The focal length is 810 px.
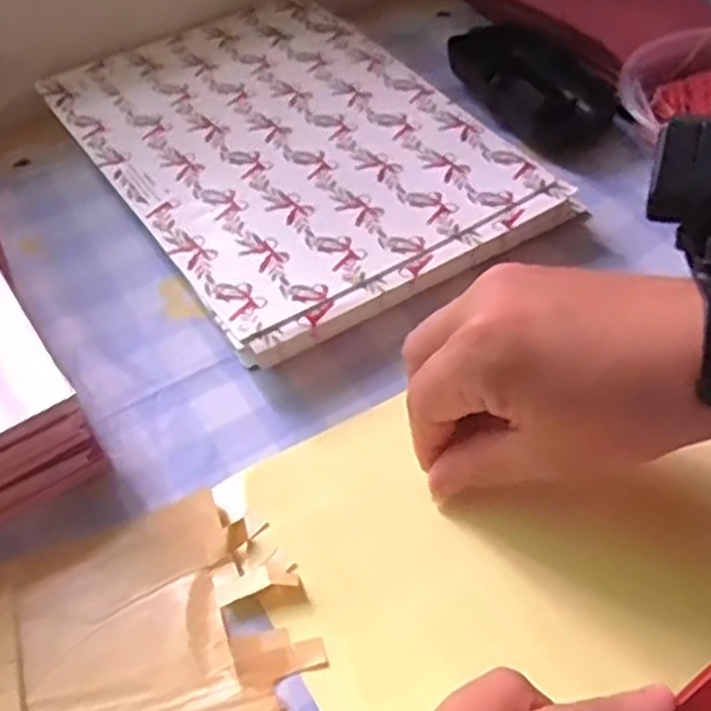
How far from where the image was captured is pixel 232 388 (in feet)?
1.17

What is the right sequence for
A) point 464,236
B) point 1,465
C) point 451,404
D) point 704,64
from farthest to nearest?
point 704,64 → point 464,236 → point 1,465 → point 451,404

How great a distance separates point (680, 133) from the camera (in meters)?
0.24

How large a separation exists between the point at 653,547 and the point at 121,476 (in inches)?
8.21

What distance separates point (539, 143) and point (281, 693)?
31.3 centimetres

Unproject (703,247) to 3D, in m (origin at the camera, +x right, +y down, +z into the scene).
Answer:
(0.107, -0.033, 0.249)

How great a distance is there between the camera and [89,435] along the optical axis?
329mm

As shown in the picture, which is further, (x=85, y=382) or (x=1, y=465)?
(x=85, y=382)

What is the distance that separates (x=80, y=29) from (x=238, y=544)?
38.1cm

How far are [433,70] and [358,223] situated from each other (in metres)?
0.18

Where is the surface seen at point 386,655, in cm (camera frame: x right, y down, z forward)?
(1.1, 10.4, 27.6)

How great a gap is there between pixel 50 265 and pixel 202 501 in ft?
0.58

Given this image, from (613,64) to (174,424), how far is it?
304 millimetres

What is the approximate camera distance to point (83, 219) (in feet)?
1.45

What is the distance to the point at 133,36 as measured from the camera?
0.54 meters

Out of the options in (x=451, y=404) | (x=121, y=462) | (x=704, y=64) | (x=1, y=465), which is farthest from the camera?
(x=704, y=64)

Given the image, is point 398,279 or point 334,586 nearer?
point 334,586

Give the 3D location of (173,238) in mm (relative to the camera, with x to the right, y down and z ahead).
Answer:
(-85, -55, 387)

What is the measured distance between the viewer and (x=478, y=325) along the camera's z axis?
25.2 cm

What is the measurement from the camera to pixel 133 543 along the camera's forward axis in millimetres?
310

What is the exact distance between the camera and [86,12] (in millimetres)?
528

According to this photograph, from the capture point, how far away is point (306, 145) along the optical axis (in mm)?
429

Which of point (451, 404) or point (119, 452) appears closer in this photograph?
point (451, 404)
